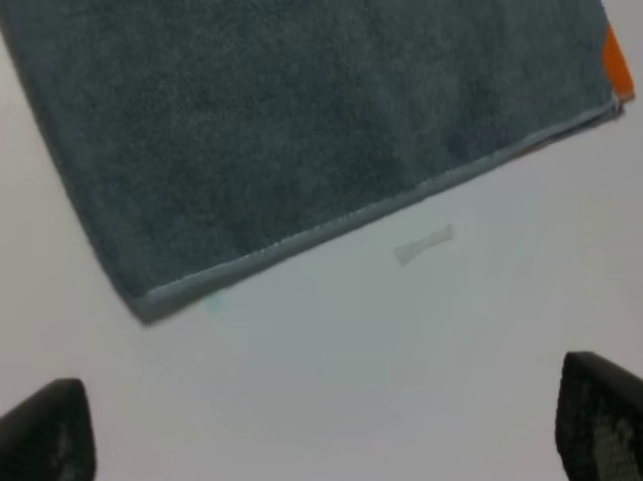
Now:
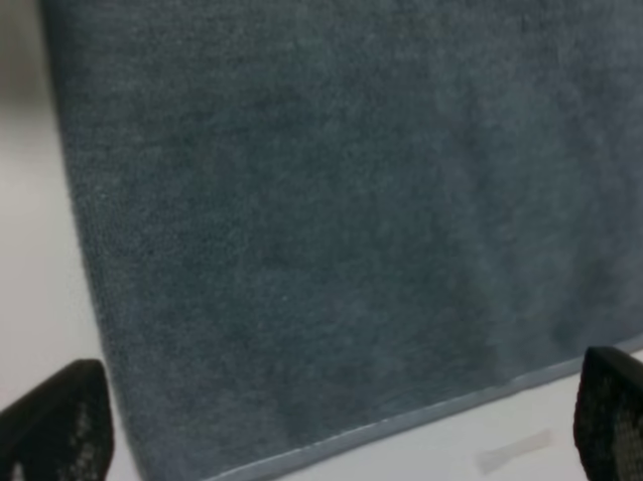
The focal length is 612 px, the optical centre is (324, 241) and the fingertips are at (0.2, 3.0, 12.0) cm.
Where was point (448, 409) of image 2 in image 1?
[369, 214]
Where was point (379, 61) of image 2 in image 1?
out of view
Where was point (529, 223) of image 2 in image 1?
[418, 54]
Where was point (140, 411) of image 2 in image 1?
[108, 234]
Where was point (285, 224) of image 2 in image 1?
[207, 73]
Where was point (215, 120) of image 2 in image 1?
out of view
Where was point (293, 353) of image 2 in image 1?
[231, 179]
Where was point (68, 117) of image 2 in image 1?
out of view
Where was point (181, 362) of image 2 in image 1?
[136, 195]
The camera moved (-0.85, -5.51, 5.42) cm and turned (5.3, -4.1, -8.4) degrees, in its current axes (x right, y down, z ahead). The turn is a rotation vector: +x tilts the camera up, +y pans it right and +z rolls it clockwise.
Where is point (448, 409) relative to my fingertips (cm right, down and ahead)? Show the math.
In image 1: (369, 214)
Lens distortion: small
Corrected for the turn = (369, 214) rotated by (-5.3, 4.1, 8.4) degrees = (413, 281)
Disparity in y = 281 - 409 = -128 px
Pixels from centre = 281 - 241 = 40 px
Depth = (focal length * move down - pixels from centre * move ahead) / disparity = (612 * (-5.51) - 40 * 5.42) / (-128) = (-3372.12 - 216.8) / (-128) = -3588.92 / (-128) = 28.0 cm
Right of the camera = (x - centre x) * depth / focal length = (448 - 324) * 28.0 / 612 = 5.7 cm
Down from the camera = (y - centre y) * depth / focal length = (409 - 241) * 28.0 / 612 = 7.7 cm
From the fingertips = (right, down, depth) - fingertips = (5.7, 7.7, 28.0) - (0.2, 3.0, 12.0) = (5.5, 4.7, 16.0) cm
Would the fingertips close on that exact spot? no
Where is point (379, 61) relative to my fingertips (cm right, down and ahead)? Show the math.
In image 1: out of view, so can't triangulate
Depth ≈ 29.2 cm
Right of the camera = (x - centre x) * depth / focal length = (379 - 324) * 29.2 / 612 = 2.6 cm
Down from the camera = (y - centre y) * depth / focal length = (61 - 241) * 29.2 / 612 = -8.6 cm
From the fingertips = (right, down, depth) - fingertips = (2.6, -8.6, 29.2) - (0.2, 3.0, 12.0) = (2.4, -11.6, 17.2) cm
Would the fingertips close on that exact spot? no
